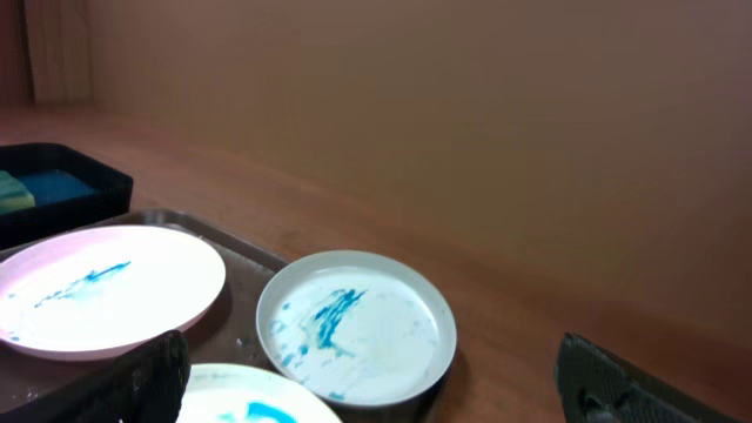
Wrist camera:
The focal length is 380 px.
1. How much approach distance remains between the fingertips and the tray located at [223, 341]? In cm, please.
Roughly 17.9 cm
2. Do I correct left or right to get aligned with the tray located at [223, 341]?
Left
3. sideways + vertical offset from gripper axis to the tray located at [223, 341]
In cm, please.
13.0 cm to the left / 16.8 cm down
